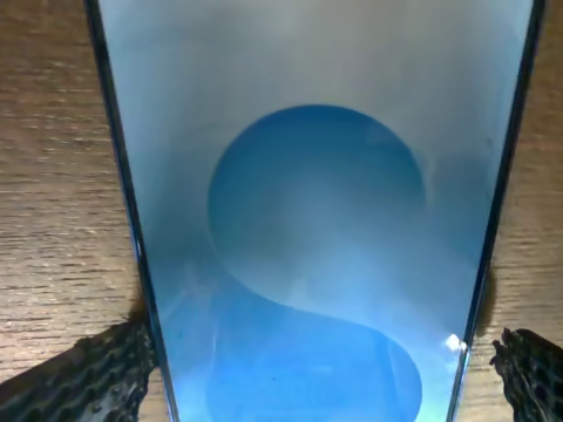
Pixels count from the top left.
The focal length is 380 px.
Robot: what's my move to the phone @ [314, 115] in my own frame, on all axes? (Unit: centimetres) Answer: 0.2 left, 5.7 up and 0.3 forward
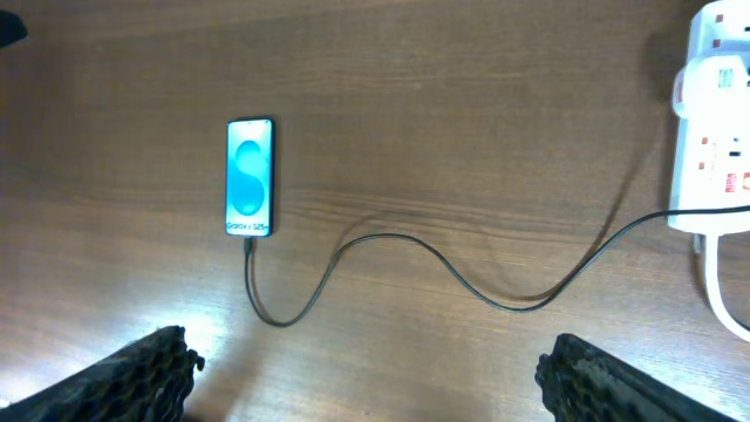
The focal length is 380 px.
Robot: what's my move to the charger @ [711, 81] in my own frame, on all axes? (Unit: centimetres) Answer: 27.9 right, 3.8 up and 25.8 forward
